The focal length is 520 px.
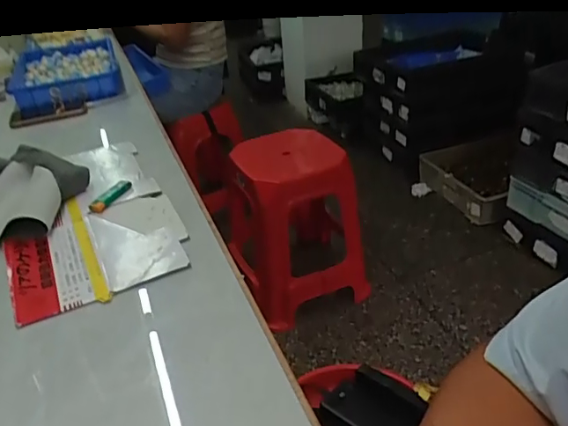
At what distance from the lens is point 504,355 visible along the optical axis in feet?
1.356

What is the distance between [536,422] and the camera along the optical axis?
403 millimetres

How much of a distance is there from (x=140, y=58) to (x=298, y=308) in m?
0.979

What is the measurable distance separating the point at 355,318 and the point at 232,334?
1.042 metres

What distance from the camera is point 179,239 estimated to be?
25.85 inches

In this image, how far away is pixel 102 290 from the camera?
58.7 cm

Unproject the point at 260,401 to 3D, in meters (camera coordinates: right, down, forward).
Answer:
(-0.021, 0.167, 0.455)

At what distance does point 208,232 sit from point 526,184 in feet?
4.087

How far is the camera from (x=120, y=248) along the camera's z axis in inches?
25.35

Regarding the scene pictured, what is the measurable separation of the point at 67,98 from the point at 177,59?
2.679 feet

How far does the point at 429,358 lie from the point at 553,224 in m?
0.568

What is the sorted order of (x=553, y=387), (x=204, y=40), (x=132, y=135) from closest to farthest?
(x=553, y=387) < (x=132, y=135) < (x=204, y=40)

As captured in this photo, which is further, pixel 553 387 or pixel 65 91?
pixel 65 91

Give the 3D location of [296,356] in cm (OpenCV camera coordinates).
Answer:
(3.2, 39.0, 141.3)

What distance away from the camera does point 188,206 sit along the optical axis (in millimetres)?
699

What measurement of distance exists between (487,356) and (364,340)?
3.470 feet

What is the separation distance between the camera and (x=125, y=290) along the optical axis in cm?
58.7

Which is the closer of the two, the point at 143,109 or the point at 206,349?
the point at 206,349

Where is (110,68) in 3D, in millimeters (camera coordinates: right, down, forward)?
(-393, -328, 1146)

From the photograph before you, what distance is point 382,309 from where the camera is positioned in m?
1.541

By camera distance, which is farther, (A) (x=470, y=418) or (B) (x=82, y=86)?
(B) (x=82, y=86)

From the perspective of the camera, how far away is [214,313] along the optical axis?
0.531 meters

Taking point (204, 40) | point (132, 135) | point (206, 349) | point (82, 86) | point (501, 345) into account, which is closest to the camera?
point (501, 345)
